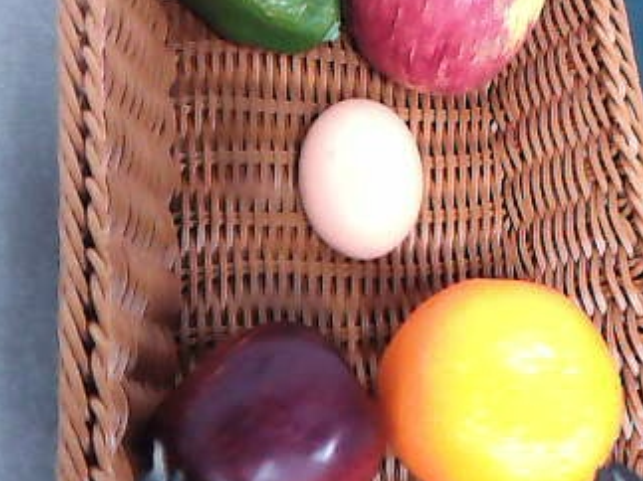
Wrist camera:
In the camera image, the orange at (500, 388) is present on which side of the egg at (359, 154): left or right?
Right
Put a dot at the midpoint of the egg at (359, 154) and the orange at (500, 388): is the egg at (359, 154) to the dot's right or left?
Left
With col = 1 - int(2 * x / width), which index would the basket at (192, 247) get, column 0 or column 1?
Column 1
